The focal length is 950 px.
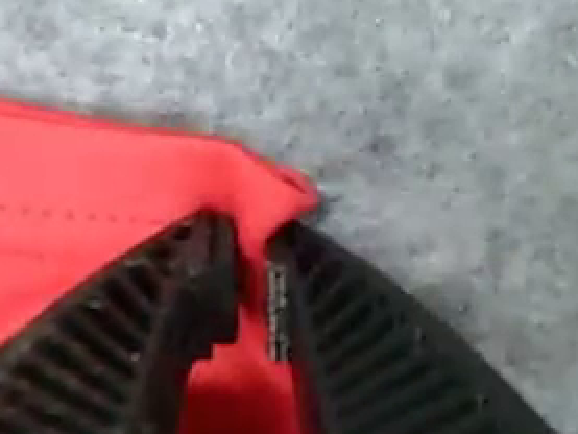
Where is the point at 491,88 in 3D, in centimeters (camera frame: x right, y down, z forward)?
(2.5, -1.6, 11.6)

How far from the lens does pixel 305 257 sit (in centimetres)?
11.8

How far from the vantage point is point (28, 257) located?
12.2 centimetres

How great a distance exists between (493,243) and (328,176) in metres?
0.023

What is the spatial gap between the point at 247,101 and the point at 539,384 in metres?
0.055

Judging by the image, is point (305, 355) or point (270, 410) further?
point (270, 410)

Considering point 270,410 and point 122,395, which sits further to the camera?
point 270,410

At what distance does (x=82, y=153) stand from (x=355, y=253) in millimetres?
37

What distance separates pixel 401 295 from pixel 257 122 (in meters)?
0.028

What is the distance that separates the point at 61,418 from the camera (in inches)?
3.74

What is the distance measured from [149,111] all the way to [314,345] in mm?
36

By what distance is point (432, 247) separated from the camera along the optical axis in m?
0.124

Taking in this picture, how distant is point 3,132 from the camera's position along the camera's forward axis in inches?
4.59

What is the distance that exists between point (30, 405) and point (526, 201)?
0.064m

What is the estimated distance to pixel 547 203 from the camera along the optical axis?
12.1cm

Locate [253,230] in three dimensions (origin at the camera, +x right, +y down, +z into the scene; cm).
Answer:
(-0.4, 0.2, 12.0)

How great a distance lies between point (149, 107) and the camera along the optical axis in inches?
4.63

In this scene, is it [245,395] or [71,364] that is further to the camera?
[245,395]

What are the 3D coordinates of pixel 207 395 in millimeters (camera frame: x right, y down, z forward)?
(-11, 24, 130)

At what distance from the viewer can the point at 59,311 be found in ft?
0.351

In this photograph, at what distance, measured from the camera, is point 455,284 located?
0.126m
